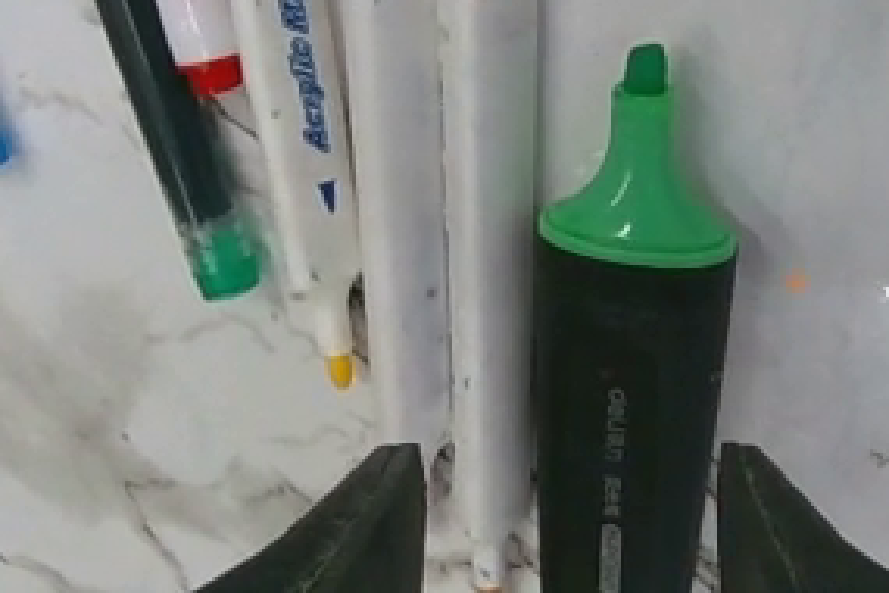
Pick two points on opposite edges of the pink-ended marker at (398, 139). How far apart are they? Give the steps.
Real size: about 1.2 cm
Endpoints: (354, 141), (441, 139)
Apparent size = sqrt((441 - 354)^2 + (141 - 139)^2) = 87 px
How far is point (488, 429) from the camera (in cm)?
18.4
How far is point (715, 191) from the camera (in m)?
0.170
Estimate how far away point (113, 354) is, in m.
0.208
